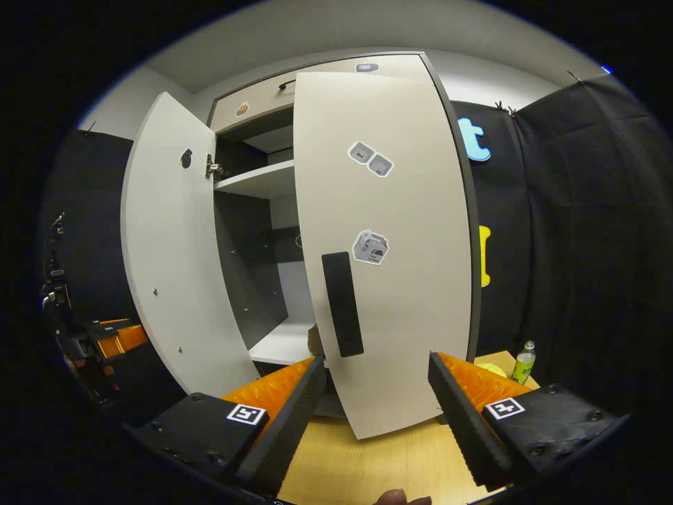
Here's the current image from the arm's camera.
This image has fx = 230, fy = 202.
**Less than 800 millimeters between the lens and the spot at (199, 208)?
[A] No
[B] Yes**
[B]

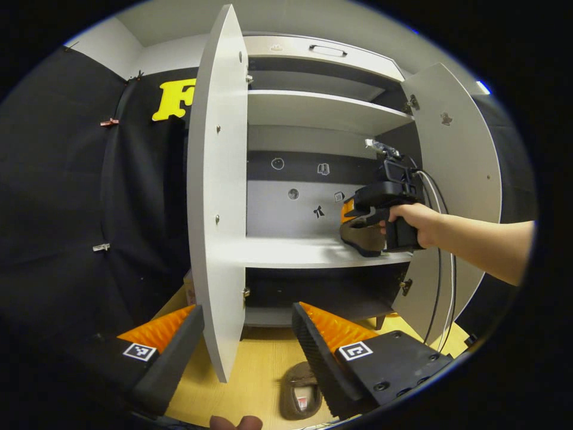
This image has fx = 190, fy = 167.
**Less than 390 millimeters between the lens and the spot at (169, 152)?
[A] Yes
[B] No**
[B]

